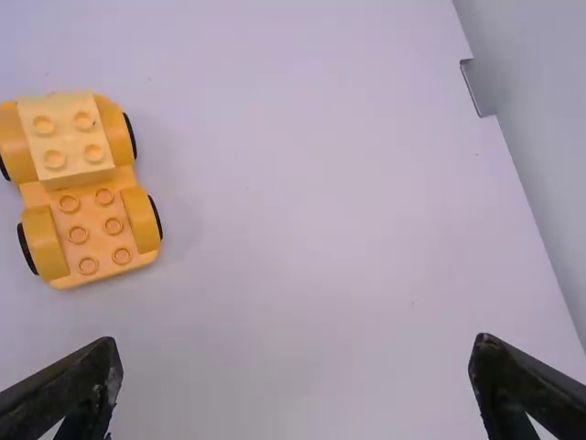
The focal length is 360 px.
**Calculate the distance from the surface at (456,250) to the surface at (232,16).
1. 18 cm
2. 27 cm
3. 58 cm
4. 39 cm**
2

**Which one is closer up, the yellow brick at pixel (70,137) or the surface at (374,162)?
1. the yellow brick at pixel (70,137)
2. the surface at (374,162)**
1

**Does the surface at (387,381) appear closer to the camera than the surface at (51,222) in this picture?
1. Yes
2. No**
2

